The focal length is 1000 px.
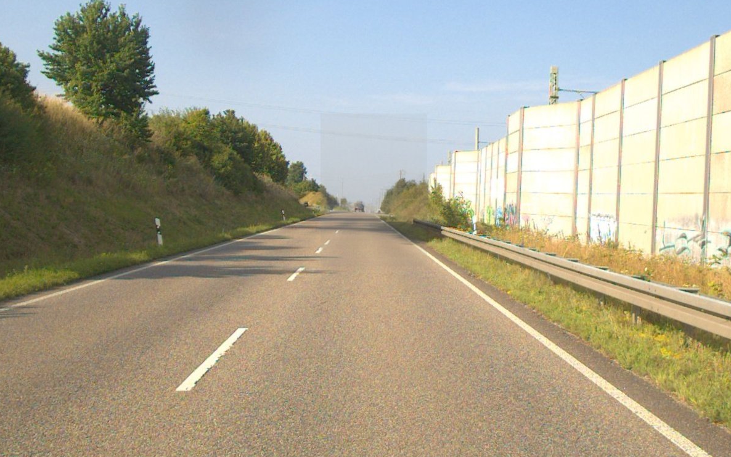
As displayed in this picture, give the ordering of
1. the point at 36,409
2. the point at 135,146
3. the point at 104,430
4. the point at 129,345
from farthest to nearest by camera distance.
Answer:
the point at 135,146 > the point at 129,345 > the point at 36,409 > the point at 104,430

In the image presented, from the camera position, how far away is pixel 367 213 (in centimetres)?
3849

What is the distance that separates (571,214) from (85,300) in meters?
32.1

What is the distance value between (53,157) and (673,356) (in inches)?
1313

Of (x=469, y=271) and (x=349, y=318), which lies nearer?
(x=349, y=318)

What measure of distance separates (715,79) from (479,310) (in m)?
14.2

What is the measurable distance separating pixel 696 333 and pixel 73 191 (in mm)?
30607

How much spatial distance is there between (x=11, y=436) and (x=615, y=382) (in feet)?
16.8

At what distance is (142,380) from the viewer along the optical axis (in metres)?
8.93

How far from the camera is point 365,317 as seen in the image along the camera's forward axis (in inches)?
560

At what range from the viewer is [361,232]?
38.6m

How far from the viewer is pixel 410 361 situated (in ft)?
33.4

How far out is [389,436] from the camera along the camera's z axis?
6807 mm

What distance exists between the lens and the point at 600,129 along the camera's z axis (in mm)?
40417

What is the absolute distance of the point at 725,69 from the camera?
25.8m

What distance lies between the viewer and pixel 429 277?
22667mm

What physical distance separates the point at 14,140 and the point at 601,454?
30423mm

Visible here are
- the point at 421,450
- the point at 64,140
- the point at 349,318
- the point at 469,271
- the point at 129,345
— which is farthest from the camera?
the point at 64,140

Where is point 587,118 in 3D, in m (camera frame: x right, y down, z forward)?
(9.63, -4.52, 42.81)

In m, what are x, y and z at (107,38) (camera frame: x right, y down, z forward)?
(-14.74, -10.35, 57.08)

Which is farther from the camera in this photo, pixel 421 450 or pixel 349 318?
pixel 349 318

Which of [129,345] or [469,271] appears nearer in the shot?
[129,345]

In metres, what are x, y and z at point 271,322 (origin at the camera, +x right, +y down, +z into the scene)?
(-1.26, 1.19, 13.42)
